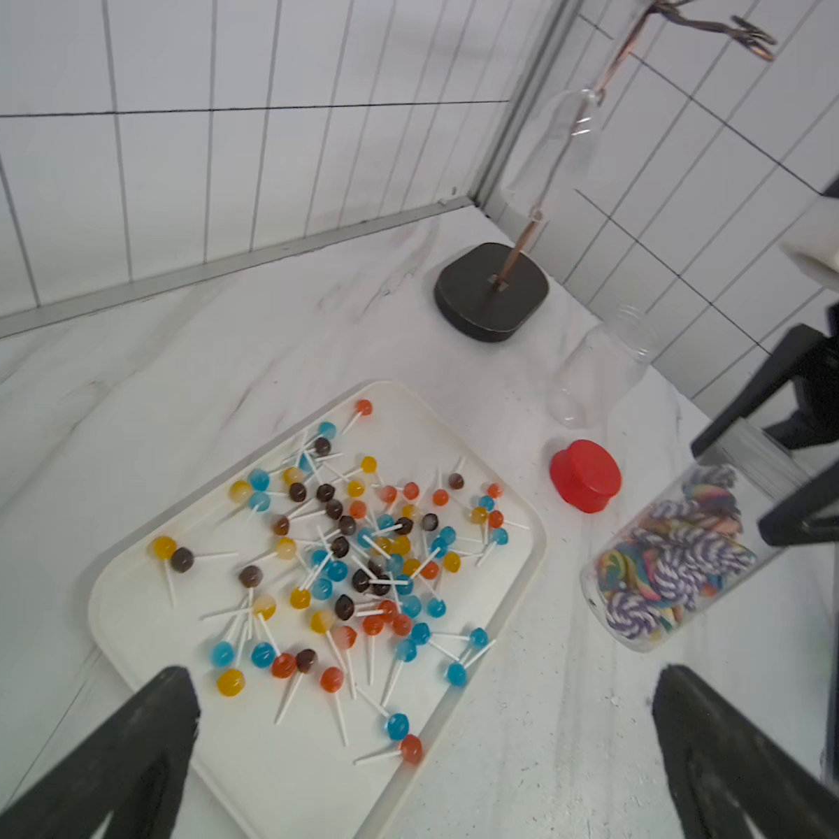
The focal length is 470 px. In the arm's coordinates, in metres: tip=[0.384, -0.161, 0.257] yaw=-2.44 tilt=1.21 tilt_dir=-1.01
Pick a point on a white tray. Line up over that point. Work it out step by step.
White tray: pixel (277, 773)
Where the gripper would land: (268, 796)
Offset right in the picture: about 0.003 m
Offset up in the picture: about 0.010 m
Picture right, in the arm's axes = (cos(yaw), sin(yaw)) = (cos(-2.44), sin(-2.44)) = (-0.764, -0.645)
Picture up, in the arm's axes = (-sin(yaw), cos(yaw)) = (0.645, -0.764)
Move = offset right * picture right + offset up * picture up = 0.003 * (-0.764, -0.645) + 0.010 * (0.645, -0.764) = (0.004, -0.010) m
Goal = tip + move = (0.384, -0.161) + (0.004, -0.010) = (0.388, -0.171) m
Length of the move = sqrt(0.004^2 + (-0.010)^2) = 0.011 m
Lined up before the move (within 0.02 m)? 0.011 < 0.02, so yes
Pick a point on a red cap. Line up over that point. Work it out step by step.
Red cap: pixel (585, 473)
Where the gripper would land: (268, 796)
Offset right in the picture: about 0.255 m
Offset up in the picture: about 0.247 m
Picture right, in the arm's axes = (cos(yaw), sin(yaw)) = (cos(-2.44), sin(-2.44)) = (-0.764, -0.645)
Picture up, in the arm's axes = (-sin(yaw), cos(yaw)) = (0.645, -0.764)
Move = offset right * picture right + offset up * picture up = 0.255 * (-0.764, -0.645) + 0.247 * (0.645, -0.764) = (-0.036, -0.353) m
Goal = tip + move = (0.384, -0.161) + (-0.036, -0.353) = (0.348, -0.514) m
Length of the move = sqrt((-0.036)^2 + (-0.353)^2) = 0.355 m
Lined up before the move (within 0.02 m)? 0.355 >= 0.02, so no
